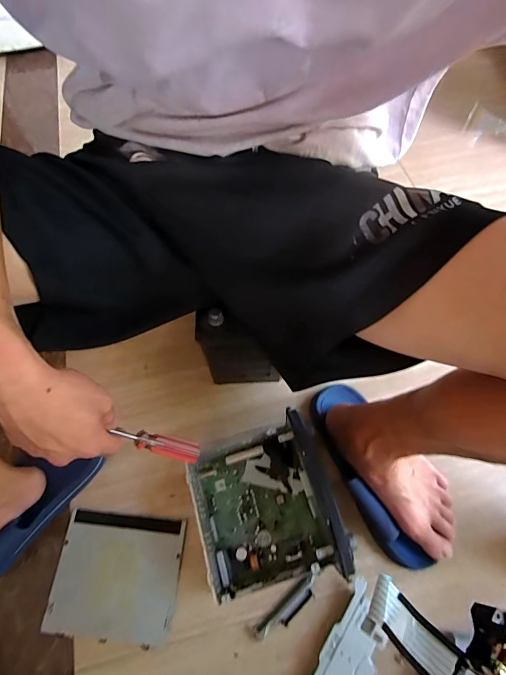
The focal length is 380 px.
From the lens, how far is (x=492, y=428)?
0.347 meters

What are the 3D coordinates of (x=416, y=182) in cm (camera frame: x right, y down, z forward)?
(38.6, -36.8, 89.4)

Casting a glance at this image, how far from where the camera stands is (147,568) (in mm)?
539

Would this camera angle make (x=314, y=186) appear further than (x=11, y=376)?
Yes

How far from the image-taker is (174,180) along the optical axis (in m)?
0.354

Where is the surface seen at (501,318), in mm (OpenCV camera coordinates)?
(181, -14, 275)

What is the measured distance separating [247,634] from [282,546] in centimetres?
11.6

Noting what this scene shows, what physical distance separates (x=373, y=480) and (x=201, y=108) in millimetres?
481

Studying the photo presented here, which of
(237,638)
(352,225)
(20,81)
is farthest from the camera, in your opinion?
(20,81)

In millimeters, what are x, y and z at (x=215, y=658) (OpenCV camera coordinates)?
(-49, 420, 494)

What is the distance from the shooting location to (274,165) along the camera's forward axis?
35.1 centimetres

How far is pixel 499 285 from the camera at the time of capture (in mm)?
267

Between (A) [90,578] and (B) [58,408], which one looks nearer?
(B) [58,408]

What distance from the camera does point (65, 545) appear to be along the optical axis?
553 mm

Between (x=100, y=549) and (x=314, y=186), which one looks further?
(x=100, y=549)

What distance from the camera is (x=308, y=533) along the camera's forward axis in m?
0.542

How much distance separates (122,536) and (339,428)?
1.161 feet

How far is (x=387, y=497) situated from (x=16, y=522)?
0.512 metres

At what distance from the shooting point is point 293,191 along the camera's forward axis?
0.351 metres

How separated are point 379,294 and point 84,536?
0.537m

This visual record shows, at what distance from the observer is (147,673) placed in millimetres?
485

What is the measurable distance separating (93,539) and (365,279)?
527 millimetres

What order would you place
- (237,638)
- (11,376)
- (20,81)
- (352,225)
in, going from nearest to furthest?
(11,376), (352,225), (237,638), (20,81)
